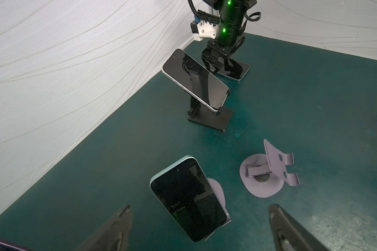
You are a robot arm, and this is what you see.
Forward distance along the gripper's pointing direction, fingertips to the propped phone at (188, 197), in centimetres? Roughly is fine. 9 cm in the pointing direction.
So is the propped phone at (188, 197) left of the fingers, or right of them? I'd say left.
